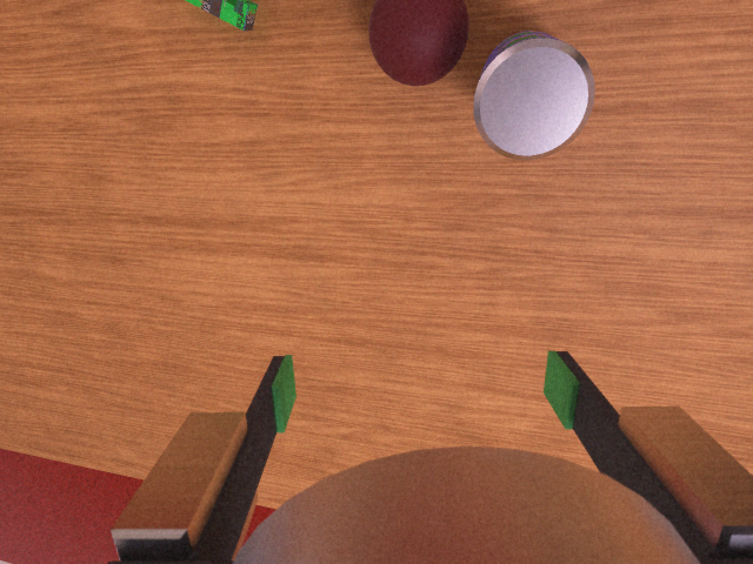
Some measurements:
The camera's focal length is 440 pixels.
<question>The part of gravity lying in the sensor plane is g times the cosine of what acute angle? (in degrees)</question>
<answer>56</answer>
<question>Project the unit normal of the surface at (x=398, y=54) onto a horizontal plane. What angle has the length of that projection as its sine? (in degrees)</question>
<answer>25</answer>
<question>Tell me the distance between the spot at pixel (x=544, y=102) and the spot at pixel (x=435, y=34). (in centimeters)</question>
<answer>9.4</answer>
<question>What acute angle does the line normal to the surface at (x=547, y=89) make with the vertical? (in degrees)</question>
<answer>0</answer>
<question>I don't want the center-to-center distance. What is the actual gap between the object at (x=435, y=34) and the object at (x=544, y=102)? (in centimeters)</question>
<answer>1.8</answer>
